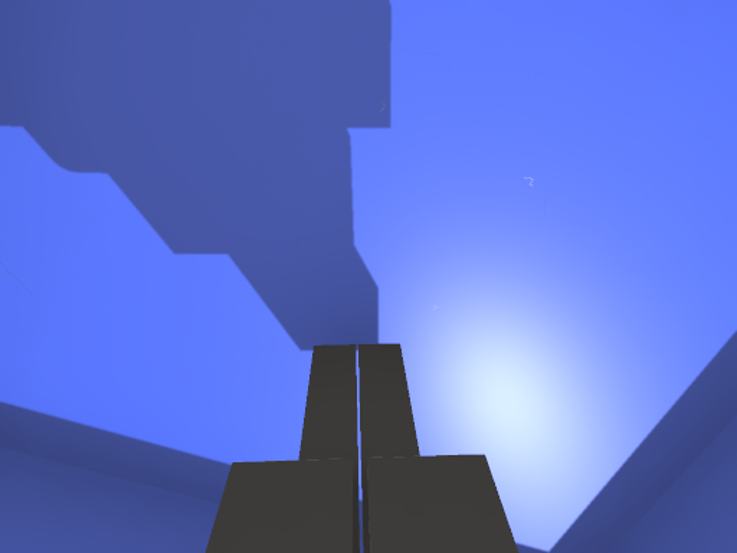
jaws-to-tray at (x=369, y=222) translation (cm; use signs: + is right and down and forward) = (+0.4, -4.0, +1.3)
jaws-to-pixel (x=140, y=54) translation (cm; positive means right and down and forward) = (-4.8, -8.0, +1.5)
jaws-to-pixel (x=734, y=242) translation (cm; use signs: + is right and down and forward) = (+10.4, -3.3, +1.1)
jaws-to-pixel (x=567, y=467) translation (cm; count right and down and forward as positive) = (+7.3, +5.0, +1.0)
